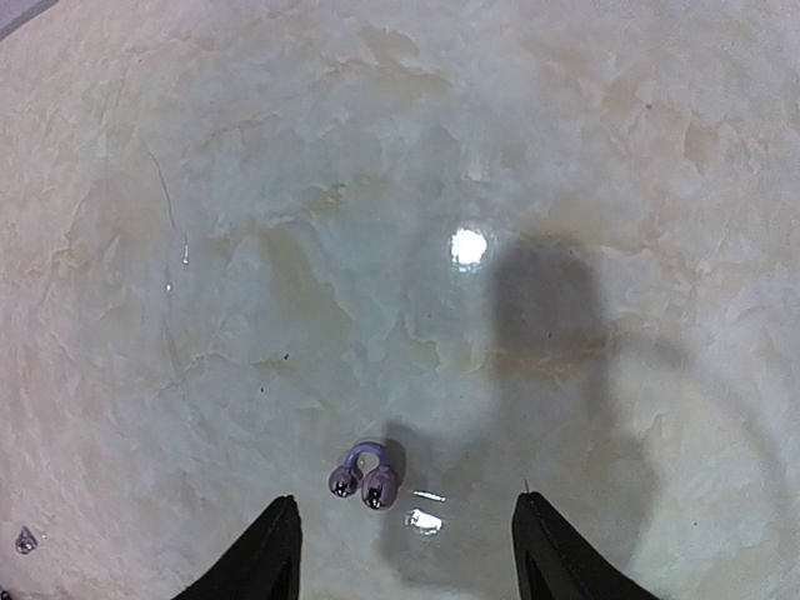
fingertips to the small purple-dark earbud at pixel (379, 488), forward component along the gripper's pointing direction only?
about 0.047 m

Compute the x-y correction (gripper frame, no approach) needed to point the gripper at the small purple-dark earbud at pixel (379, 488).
left by 0.010 m and down by 0.044 m

